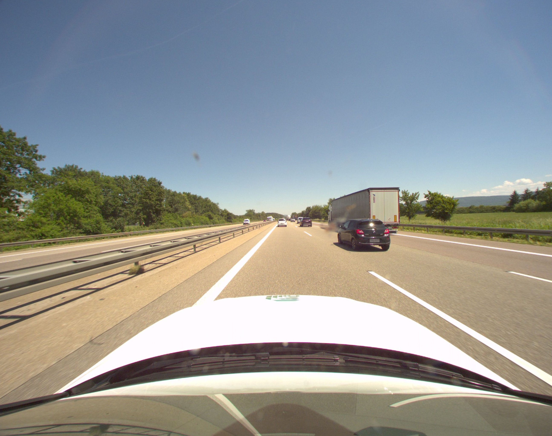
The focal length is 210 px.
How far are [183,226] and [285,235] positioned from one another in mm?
40957

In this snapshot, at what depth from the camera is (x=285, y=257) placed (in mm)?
8024

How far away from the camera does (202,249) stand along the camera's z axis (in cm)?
1077

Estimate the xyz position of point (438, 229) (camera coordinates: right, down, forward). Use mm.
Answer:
(15833, 1250, 20605)

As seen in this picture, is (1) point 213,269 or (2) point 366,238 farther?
(2) point 366,238

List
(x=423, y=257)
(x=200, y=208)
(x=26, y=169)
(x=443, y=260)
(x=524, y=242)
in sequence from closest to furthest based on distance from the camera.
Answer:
(x=443, y=260) → (x=423, y=257) → (x=524, y=242) → (x=26, y=169) → (x=200, y=208)

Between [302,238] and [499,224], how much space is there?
15269mm

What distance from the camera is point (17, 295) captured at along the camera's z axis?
3.00 m

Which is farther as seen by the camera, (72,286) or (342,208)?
(342,208)

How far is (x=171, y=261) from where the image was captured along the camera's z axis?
25.2ft

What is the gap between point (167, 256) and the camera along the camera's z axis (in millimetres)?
8969

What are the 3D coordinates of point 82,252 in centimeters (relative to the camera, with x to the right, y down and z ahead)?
(-1246, 223, 1305)

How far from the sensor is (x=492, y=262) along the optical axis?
6764 mm

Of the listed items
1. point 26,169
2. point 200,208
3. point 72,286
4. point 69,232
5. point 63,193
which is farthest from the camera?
point 200,208

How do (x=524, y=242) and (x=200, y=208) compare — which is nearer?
(x=524, y=242)

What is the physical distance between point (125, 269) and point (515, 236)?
2176 cm

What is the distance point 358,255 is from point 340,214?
1877cm

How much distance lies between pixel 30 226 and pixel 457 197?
4743 cm

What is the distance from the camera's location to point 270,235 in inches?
742

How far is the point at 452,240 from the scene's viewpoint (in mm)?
12573

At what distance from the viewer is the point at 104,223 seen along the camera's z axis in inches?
1125

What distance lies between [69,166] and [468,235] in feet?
192

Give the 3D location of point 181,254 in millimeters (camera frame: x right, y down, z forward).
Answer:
(-4482, 1687, 9409)
